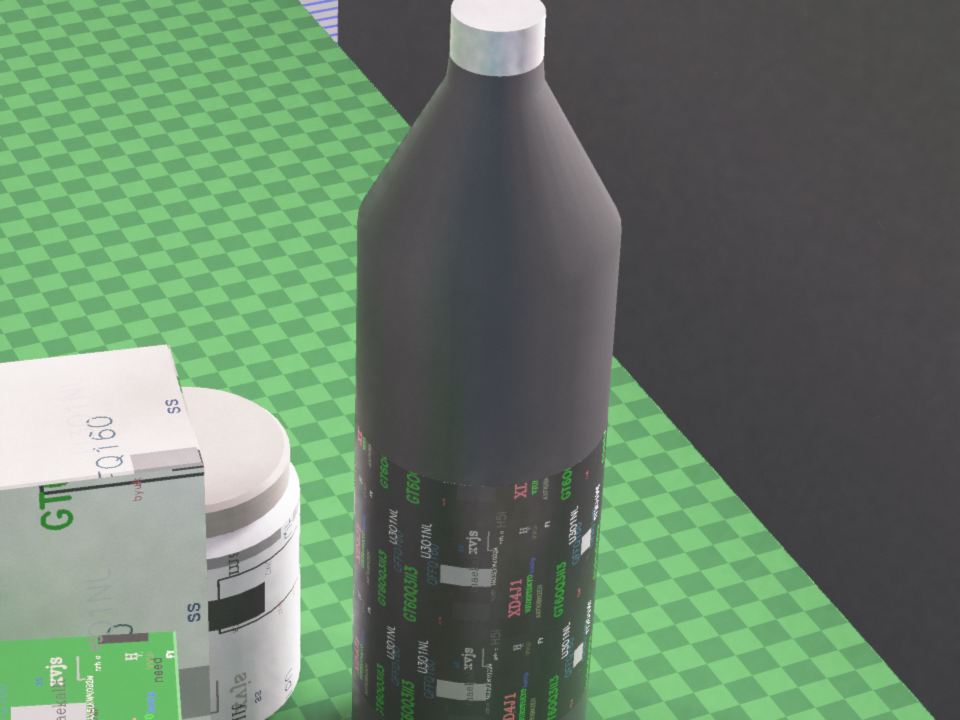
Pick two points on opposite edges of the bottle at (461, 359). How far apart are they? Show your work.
Physical size ≈ 8.6 cm
Edges: (356, 358), (611, 362)
Size in the image = sqrt((611 - 356)^2 + (362 - 358)^2) = 255 px
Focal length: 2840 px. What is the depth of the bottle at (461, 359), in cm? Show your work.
Depth = focal length * physical size / size in the image = 2840 * 8.6 / 255 = 95.8 cm
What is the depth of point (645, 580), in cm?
116.2
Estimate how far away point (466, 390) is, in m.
0.932
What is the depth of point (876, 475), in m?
1.438
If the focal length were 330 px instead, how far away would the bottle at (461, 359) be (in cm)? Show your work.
Depth = focal length * physical size / size in the image = 330 * 8.6 / 255 = 11.1 cm
